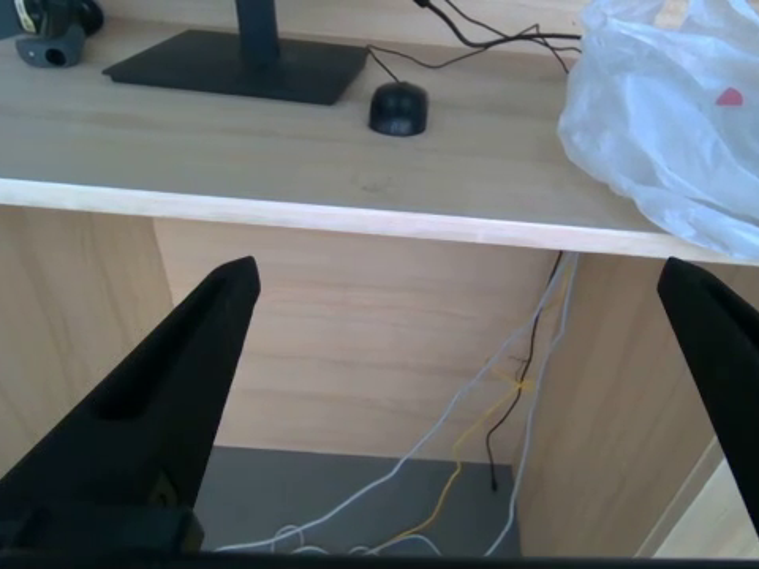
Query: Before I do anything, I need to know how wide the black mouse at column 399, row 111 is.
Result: ~4.7 cm.
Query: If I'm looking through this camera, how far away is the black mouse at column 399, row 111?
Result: ~44.1 cm.
